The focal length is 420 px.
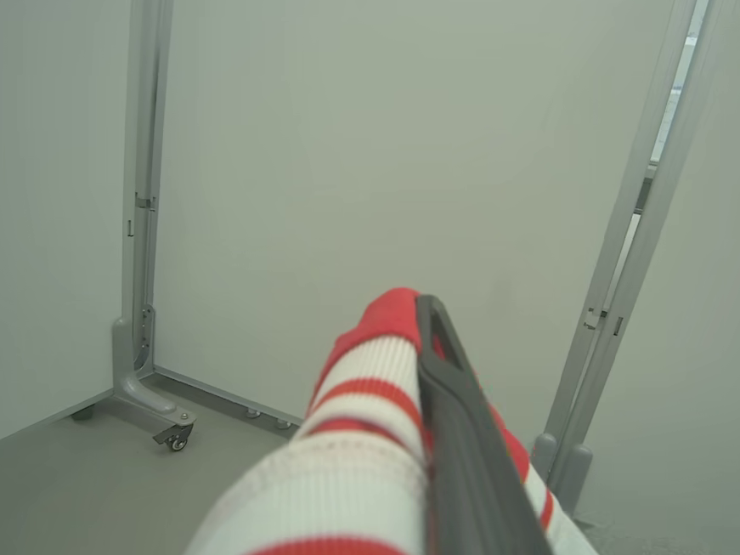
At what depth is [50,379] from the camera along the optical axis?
827 mm

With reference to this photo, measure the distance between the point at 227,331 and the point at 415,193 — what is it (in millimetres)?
552

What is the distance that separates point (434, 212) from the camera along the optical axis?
2.585 feet

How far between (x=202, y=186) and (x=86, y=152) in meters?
0.229

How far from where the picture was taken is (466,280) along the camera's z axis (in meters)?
0.791

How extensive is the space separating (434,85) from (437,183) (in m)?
0.175

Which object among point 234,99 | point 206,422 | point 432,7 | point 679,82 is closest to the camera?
point 679,82

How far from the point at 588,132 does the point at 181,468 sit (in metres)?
1.021

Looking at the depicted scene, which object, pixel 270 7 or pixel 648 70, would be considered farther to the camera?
pixel 270 7

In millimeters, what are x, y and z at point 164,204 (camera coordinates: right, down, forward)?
(-479, -171, 997)

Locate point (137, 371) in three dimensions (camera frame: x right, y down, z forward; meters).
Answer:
(-0.579, 0.235, 1.071)

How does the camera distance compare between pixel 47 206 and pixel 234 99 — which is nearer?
pixel 47 206

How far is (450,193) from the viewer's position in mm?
772

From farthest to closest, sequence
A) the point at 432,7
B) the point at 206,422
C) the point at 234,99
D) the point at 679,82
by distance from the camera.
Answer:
the point at 206,422
the point at 234,99
the point at 432,7
the point at 679,82

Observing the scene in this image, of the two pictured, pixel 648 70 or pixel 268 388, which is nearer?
pixel 648 70

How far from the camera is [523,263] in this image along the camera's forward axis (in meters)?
0.751

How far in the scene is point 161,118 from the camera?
950mm

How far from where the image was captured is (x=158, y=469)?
88.2 centimetres

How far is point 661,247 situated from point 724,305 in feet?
0.455

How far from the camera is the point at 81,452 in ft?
2.929

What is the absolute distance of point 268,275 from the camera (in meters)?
0.937

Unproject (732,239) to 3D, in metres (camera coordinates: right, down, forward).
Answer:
(0.589, -0.062, 0.627)

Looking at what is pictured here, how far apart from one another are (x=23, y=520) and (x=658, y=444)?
1121 millimetres
